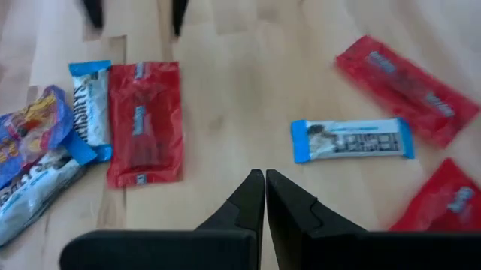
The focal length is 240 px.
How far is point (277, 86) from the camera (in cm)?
21.1
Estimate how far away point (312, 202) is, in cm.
7.3
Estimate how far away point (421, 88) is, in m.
0.20
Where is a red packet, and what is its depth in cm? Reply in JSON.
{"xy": [437, 111], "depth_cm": 19.1}
